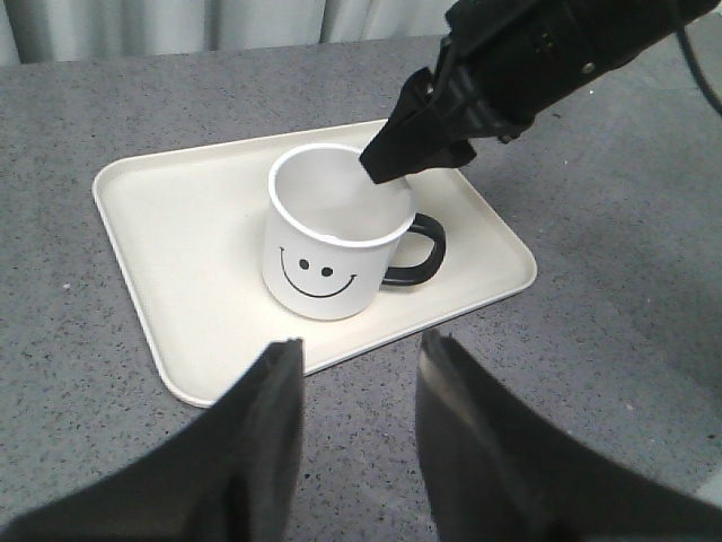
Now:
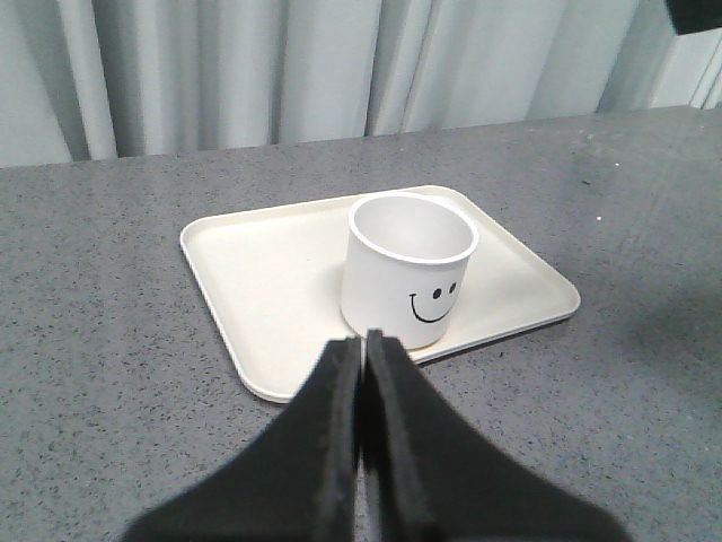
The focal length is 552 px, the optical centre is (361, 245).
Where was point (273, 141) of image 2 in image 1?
[212, 45]
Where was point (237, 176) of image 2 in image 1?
[166, 96]
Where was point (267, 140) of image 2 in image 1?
[205, 43]
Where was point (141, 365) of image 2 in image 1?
[46, 357]
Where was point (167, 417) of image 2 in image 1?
[76, 425]
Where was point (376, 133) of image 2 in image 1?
[333, 39]
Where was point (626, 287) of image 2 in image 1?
[584, 250]
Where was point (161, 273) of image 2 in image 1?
[71, 232]
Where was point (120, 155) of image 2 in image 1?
[22, 59]
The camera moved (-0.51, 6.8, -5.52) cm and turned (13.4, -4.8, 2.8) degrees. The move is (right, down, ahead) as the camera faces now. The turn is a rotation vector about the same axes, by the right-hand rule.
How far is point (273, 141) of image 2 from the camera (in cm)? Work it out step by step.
Same point in image 1: (212, 45)
Lens distortion: small
Without the rotation = (212, 45) rotated by (-13.4, 4.8, -2.8) degrees = (261, 190)
Disparity in y = 190 - 141 = 49 px
Pixels from centre = 190 - 245 = -55 px
Depth = (focal length · move down - pixels from centre · move ahead) / disparity = (552 · 6.8 - (-55) · (-5.52)) / 49 = (3753.6 - 303.6) / 49 = 3450 / 49 = 70.4 cm
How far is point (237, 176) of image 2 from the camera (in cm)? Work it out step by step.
Same point in image 1: (166, 96)
Lens distortion: small
Without the rotation = (166, 96) rotated by (-13.4, 4.8, -2.8) degrees = (219, 239)
Disparity in y = 239 - 176 = 63 px
Pixels from centre = 239 - 245 = -6 px
Depth = (focal length · move down - pixels from centre · move ahead) / disparity = (552 · 6.8 - (-6) · (-5.52)) / 63 = (3753.6 - 33.12) / 63 = 3720.48 / 63 = 59.1 cm
